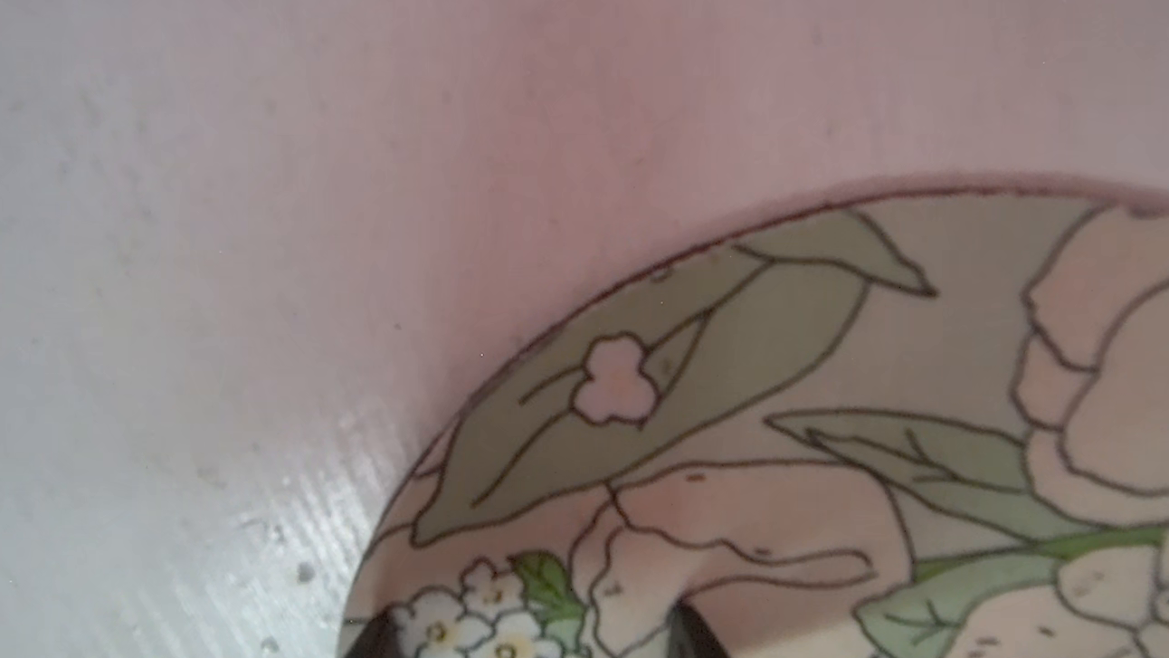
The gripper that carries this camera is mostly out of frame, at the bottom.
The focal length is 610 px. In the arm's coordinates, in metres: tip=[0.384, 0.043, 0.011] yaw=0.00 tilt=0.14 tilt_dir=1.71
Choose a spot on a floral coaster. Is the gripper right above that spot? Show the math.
Floral coaster: at (1015, 462)
Where the gripper would land: (542, 639)
Gap right in the picture ≈ 0.066 m
Gap up in the picture ≈ 0.032 m
Picture right, in the arm's axes = (cos(yaw), sin(yaw)) = (cos(0.00), sin(0.00)) = (1.000, 0.000)
Picture up, in the arm's axes = (-sin(yaw), cos(yaw)) = (0.000, 1.000)
Move = gap right * picture right + gap up * picture up = 0.066 * (1.000, 0.000) + 0.032 * (0.000, 1.000) = (0.066, 0.032) m
Target = tip + move = (0.384, 0.043) + (0.066, 0.032) = (0.450, 0.075) m
Length of the move = sqrt(0.066^2 + 0.032^2) = 0.073 m
Lined up (within 0.02 m)? 0.073 >= 0.02, so no
